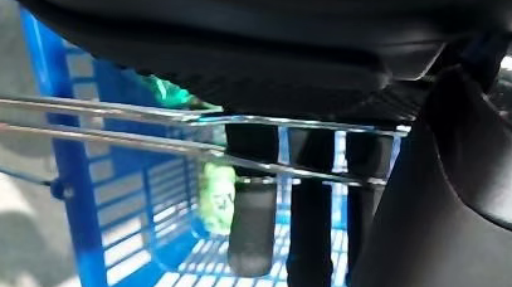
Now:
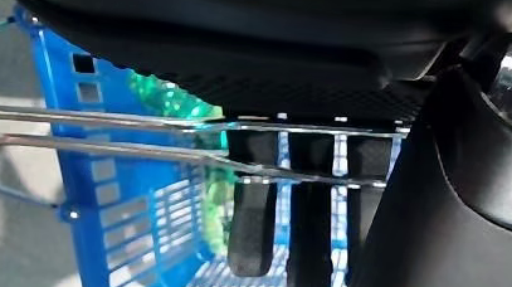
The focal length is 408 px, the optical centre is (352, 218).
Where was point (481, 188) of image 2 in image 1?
on the gripper
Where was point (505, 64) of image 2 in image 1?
on the gripper
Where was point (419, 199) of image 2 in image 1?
on the gripper
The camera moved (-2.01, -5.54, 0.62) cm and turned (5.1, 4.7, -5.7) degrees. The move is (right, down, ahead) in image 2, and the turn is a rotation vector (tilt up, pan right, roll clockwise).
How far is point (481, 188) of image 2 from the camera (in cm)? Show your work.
Match in image 1: it moves with the camera, so can't triangulate
Depth ≈ 6.7 cm
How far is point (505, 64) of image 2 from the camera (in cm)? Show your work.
Match in image 1: it moves with the camera, so can't triangulate
Depth ≈ 6.3 cm
